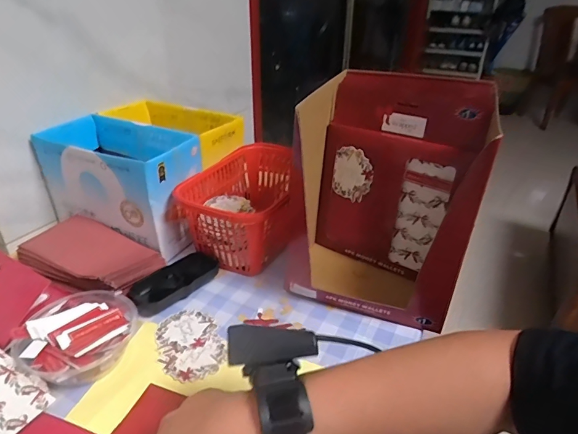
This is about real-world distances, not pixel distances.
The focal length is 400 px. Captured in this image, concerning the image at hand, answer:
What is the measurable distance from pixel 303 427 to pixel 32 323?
1.036 feet

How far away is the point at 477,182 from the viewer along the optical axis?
0.372 meters

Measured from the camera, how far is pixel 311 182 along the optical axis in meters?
0.594

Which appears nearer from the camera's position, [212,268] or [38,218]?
[212,268]

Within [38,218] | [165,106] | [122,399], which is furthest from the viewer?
[165,106]

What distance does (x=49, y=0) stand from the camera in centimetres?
57.0

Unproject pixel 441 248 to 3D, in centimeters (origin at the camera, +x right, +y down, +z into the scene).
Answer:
(16.2, 3.4, 42.8)

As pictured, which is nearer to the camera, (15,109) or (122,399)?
(122,399)

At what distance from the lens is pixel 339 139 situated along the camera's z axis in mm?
542

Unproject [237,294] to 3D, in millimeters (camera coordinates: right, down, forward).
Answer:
(-68, 103, 531)

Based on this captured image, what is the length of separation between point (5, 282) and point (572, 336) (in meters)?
0.575

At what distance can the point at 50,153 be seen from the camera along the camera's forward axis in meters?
0.582

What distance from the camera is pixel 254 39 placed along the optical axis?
1.169m

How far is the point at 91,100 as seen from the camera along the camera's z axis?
2.173 ft

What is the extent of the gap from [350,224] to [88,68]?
483 mm

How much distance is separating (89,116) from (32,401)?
1.504ft

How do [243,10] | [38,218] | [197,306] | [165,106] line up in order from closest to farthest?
[197,306] → [38,218] → [165,106] → [243,10]

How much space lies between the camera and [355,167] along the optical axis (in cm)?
53.8

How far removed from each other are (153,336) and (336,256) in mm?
275

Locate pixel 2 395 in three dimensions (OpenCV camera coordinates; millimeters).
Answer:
(-266, 166, 374)

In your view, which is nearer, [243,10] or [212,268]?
[212,268]

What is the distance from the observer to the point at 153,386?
407 mm

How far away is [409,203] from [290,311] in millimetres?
203
